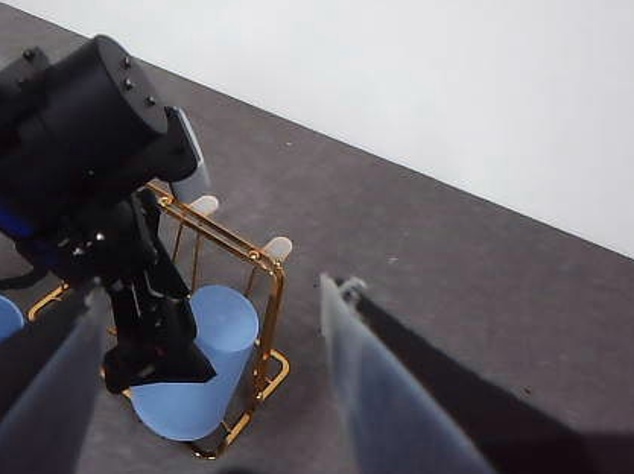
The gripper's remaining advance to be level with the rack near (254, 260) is 36 centimeters.
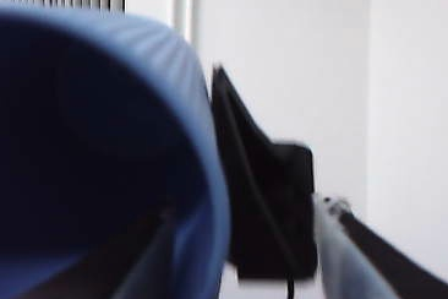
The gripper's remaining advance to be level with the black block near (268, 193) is 8 centimeters.
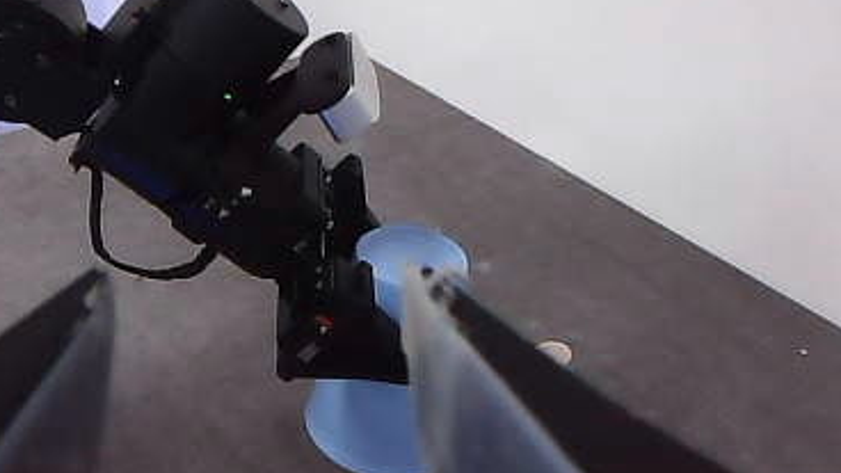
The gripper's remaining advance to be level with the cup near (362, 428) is 32 centimeters.
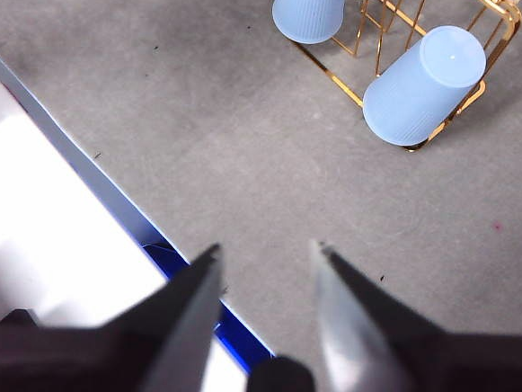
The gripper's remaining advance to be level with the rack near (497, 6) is 24 centimeters.
